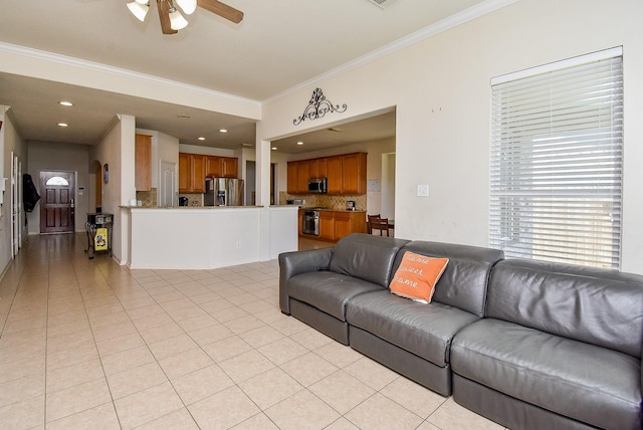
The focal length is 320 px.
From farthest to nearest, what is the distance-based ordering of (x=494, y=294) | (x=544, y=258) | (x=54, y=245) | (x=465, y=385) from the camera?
(x=54, y=245), (x=544, y=258), (x=494, y=294), (x=465, y=385)

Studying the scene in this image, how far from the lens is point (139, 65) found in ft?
13.4

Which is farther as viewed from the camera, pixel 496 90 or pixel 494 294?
pixel 496 90

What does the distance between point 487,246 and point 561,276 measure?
0.88 m

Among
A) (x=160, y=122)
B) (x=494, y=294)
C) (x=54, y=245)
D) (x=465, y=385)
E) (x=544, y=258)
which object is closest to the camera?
(x=465, y=385)

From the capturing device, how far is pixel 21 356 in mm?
2352

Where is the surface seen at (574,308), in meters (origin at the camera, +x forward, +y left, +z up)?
(1.80, -1.43, -0.53)

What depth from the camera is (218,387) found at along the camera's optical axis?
202 cm

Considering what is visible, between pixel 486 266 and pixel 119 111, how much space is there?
562 cm

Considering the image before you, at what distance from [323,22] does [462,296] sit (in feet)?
9.01

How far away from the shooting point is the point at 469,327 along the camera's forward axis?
1938mm

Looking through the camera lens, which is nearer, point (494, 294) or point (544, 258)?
point (494, 294)

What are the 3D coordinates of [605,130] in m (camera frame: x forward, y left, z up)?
(2.24, -2.00, 0.60)

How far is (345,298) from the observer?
251 centimetres

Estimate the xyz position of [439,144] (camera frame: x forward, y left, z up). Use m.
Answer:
(3.09, -1.15, 0.69)

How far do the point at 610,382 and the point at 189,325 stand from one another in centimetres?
297

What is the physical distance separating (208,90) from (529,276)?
4.88 m

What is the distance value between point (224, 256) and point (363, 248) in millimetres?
3040

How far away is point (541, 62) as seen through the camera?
248 cm

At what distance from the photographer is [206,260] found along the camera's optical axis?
5.18 meters

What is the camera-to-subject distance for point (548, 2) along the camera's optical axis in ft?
7.98

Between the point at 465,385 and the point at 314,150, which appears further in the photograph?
the point at 314,150

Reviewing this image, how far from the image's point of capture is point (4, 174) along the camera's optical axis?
4.91 m
